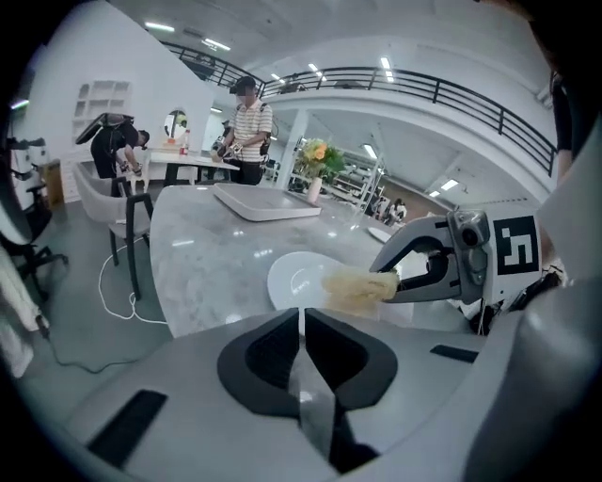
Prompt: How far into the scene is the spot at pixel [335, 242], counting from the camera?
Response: 35.5 centimetres

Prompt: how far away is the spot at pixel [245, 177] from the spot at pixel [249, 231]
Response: 137.7 centimetres

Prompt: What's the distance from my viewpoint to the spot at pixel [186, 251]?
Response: 15.9 centimetres

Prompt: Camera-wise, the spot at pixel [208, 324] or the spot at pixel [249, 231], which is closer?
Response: The spot at pixel [208, 324]

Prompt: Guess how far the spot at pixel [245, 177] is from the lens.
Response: 137.4 centimetres

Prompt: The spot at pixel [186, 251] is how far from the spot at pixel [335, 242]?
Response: 30.8 centimetres

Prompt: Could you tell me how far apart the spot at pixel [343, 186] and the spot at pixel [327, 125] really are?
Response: 223.1 centimetres

